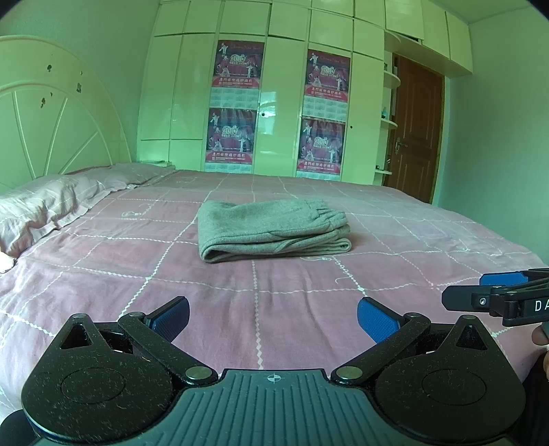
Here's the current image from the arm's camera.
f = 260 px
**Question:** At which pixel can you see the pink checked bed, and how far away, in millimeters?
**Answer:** x=103, y=261, 341 mm

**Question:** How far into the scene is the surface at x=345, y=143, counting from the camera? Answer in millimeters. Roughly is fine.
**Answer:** From where the picture was taken, the surface at x=345, y=143 is about 1998 mm away.

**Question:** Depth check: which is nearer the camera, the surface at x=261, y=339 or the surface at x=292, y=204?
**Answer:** Measured from the camera, the closer of the surface at x=261, y=339 and the surface at x=292, y=204 is the surface at x=261, y=339.

